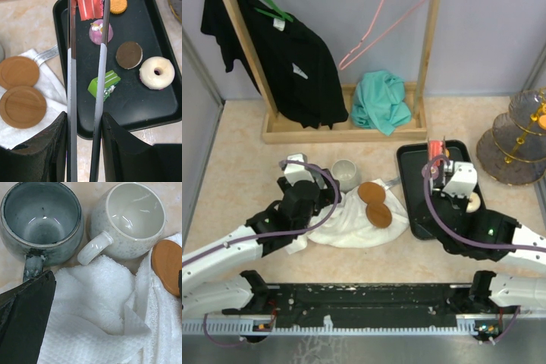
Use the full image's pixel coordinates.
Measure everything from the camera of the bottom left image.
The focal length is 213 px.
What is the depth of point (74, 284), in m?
0.226
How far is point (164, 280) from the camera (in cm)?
28.7
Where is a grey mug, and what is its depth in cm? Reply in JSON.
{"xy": [39, 220], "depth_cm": 29.4}
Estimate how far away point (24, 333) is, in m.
0.100
